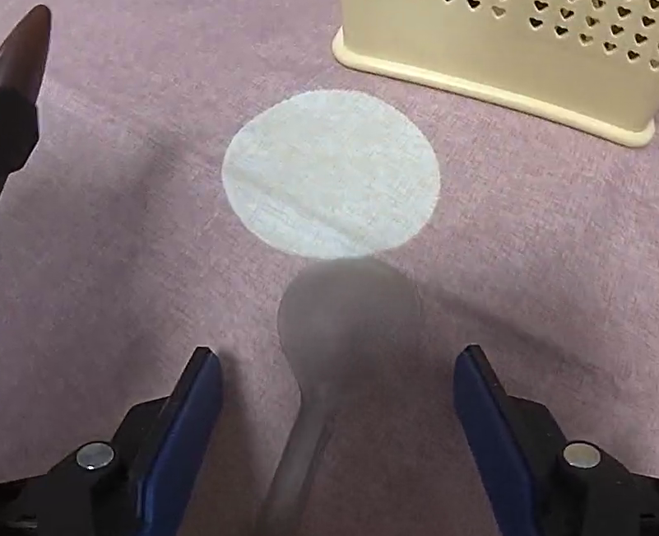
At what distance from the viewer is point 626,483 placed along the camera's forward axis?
2.66 inches

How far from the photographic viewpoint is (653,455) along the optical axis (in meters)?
0.113

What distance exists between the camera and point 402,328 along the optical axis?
0.442 feet

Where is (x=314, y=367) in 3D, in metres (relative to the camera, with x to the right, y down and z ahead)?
(-0.004, 0.026, 0.130)

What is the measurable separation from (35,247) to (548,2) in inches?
7.31

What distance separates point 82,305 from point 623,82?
7.57 inches

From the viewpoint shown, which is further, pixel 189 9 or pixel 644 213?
pixel 189 9

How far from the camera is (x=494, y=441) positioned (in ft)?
0.291

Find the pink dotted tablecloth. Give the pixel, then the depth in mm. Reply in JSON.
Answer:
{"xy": [583, 273], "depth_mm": 141}

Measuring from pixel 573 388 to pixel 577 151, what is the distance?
3.47 inches

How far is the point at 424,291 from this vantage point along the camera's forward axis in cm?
14.0

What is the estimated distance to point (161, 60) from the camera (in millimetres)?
193

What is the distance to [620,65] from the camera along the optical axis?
141 mm

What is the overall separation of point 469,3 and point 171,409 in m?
0.149

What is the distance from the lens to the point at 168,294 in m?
0.141

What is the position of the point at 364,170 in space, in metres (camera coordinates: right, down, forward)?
(0.011, -0.031, 0.161)

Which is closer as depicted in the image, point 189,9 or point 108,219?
point 108,219

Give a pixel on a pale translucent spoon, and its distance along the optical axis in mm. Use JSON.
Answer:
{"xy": [336, 322], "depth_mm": 136}

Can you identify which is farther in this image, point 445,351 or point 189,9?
point 189,9
